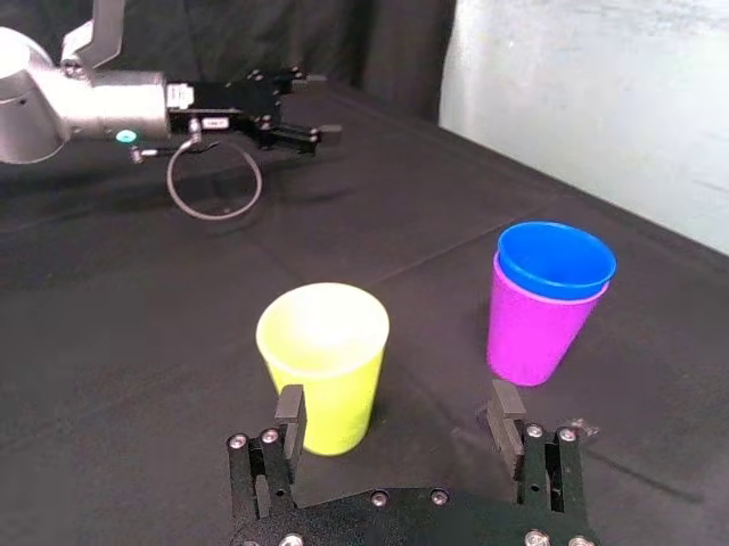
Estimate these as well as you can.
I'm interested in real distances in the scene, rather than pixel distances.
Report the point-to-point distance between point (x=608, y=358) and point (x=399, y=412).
15.6 cm.

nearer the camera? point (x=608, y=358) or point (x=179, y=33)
Point (x=608, y=358).

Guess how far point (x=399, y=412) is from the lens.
27.7 cm.

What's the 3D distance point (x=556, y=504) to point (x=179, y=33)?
82.8 cm.

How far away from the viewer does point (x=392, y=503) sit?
12.1 cm.

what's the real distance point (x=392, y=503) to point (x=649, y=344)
28.4 cm.

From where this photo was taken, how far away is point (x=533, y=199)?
49.3 cm.

